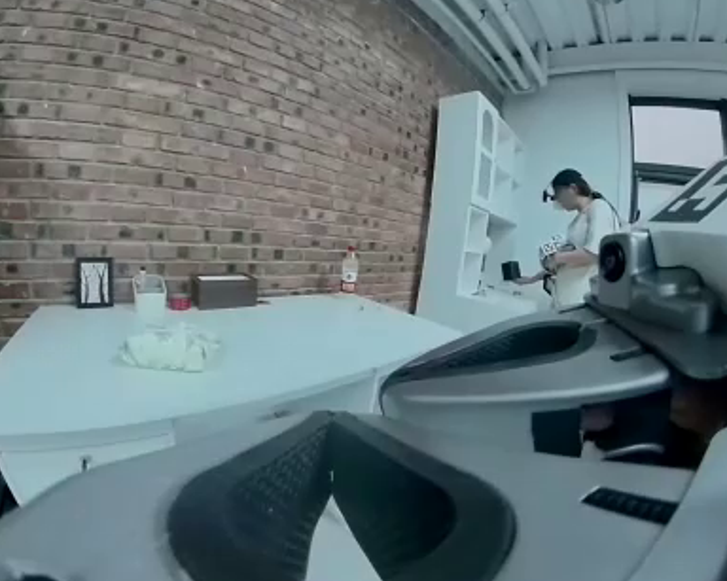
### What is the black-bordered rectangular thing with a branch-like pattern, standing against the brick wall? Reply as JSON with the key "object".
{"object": "picture frame"}

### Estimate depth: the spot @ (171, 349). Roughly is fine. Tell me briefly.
About 0.4 meters from the camera.

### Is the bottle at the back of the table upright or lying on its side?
Upright

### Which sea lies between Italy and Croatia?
The Adriatic Sea

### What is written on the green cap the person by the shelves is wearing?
The cap is black, not green.

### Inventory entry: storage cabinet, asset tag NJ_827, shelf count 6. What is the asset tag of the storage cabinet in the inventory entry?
The storage cabinet's asset tag is NJ_827.

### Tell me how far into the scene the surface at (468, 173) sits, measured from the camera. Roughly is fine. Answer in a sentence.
It's about 1.5 meters away.

